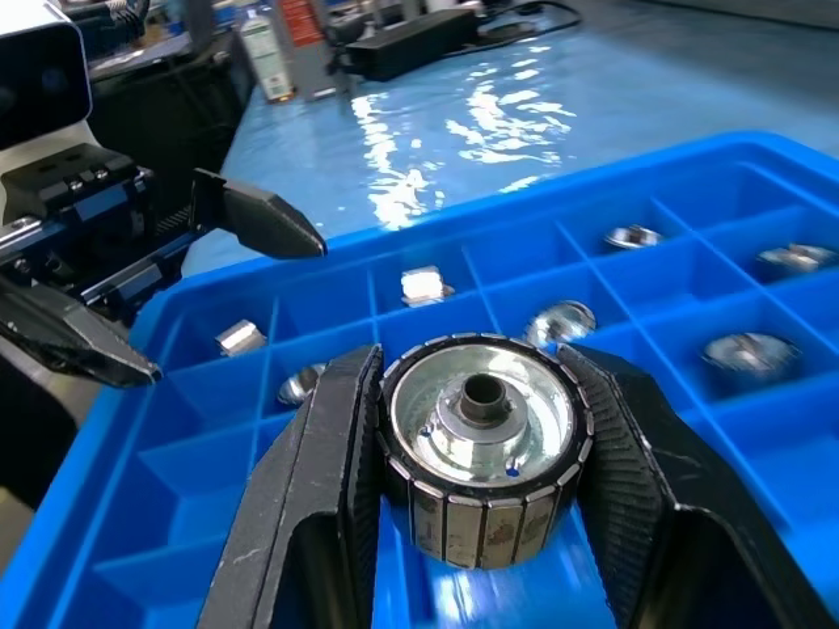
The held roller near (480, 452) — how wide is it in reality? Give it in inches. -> About 1.2 inches
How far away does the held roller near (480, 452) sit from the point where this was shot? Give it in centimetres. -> About 7.4 centimetres
